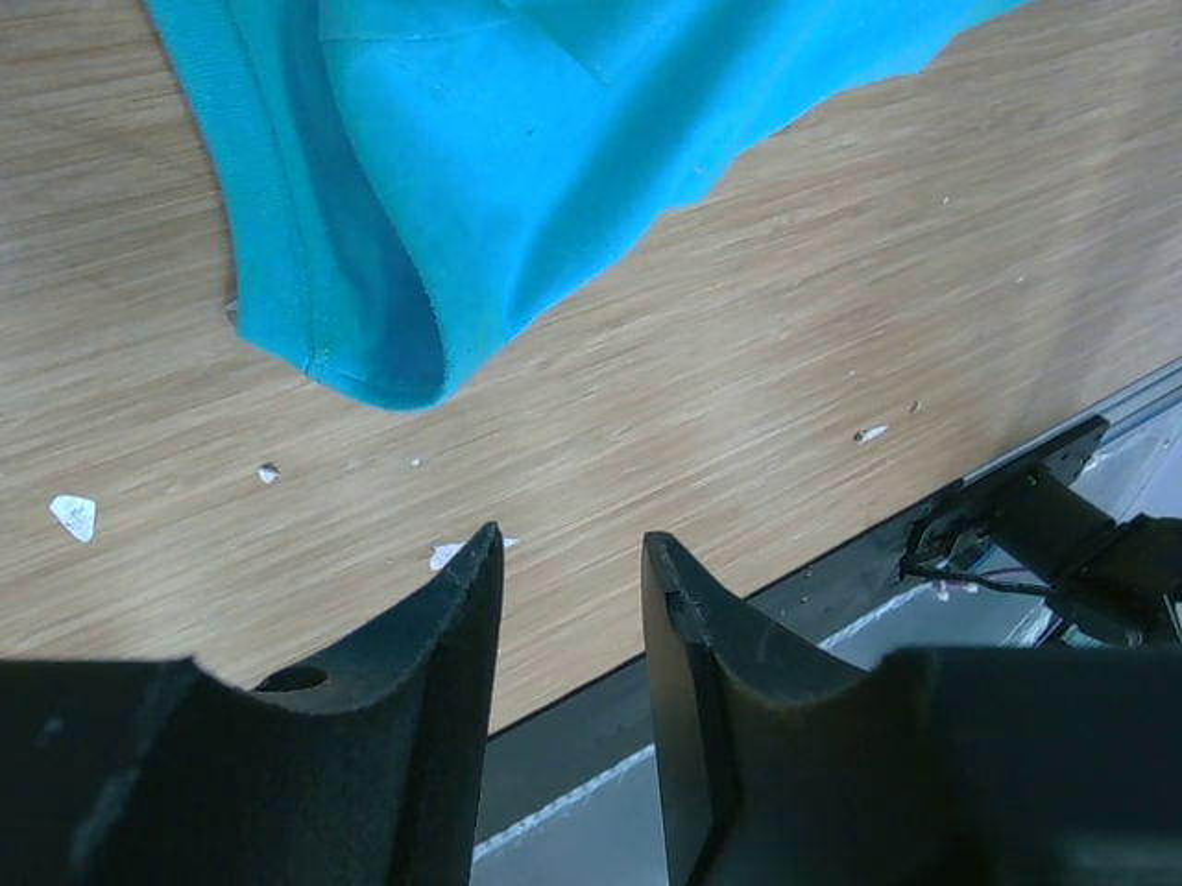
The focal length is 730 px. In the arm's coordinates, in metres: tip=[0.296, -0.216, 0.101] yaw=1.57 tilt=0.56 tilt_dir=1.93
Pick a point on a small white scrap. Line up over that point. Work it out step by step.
Small white scrap: at (76, 512)
Spot straight below the gripper: (454, 380)
Error right in the picture: about -0.098 m
Error up in the picture: about -0.023 m
Picture right, in the arm's axes = (cos(yaw), sin(yaw)) = (cos(1.57), sin(1.57)) = (0.001, 1.000)
Picture up, in the arm's axes = (-sin(yaw), cos(yaw)) = (-1.000, 0.001)
Move = error right * picture right + error up * picture up = -0.098 * (0.001, 1.000) + (-0.023) * (-1.000, 0.001) = (0.023, -0.098) m
Goal = tip + move = (0.296, -0.216) + (0.023, -0.098) = (0.319, -0.314) m
Length of the move = sqrt(0.023^2 + (-0.098)^2) = 0.101 m
Lined up before moving (within 0.02 m)? 0.101 >= 0.02, so no
